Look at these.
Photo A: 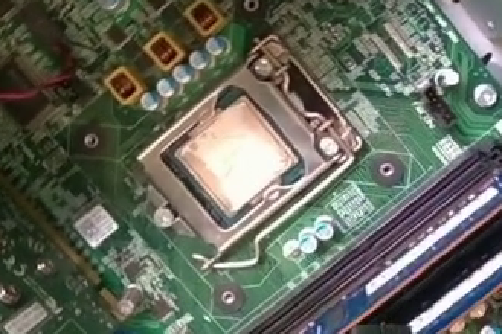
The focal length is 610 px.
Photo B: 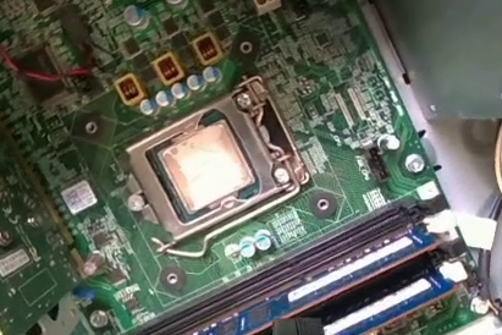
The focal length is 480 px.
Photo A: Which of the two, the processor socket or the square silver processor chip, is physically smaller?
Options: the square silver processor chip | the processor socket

the square silver processor chip

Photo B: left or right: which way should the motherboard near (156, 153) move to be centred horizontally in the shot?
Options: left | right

right

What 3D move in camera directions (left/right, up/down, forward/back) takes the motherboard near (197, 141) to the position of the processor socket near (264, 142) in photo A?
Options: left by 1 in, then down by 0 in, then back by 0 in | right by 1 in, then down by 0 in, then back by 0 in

right by 1 in, then down by 0 in, then back by 0 in

